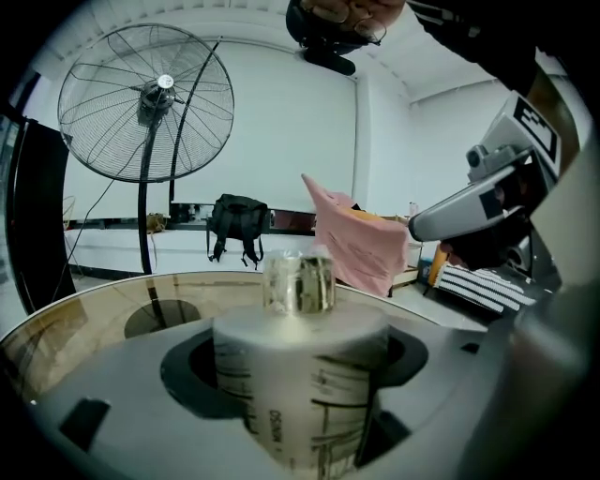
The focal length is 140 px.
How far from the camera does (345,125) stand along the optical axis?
4.336 feet

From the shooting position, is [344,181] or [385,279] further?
[344,181]

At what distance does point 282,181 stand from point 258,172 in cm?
22.9

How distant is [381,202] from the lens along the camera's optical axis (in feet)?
4.62

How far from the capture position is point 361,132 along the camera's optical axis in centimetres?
132.9

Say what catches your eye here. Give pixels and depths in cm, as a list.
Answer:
- black backpack (236,220): 92.8 cm

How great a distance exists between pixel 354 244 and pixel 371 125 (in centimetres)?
146.4

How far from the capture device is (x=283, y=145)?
1160 mm

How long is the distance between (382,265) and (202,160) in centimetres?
98.9

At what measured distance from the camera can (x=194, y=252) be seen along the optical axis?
873 millimetres

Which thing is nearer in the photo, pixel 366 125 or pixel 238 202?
pixel 238 202

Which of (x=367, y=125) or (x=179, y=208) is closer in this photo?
(x=179, y=208)

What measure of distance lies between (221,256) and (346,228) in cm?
86.2

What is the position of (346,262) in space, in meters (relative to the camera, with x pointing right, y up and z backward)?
(0.265, -0.127, -0.787)

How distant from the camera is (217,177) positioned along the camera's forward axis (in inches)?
40.63

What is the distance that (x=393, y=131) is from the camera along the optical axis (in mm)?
1329

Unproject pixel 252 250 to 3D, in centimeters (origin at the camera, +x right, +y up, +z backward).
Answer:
(-34.9, -7.9, -100.4)

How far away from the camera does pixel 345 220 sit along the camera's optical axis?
707 millimetres
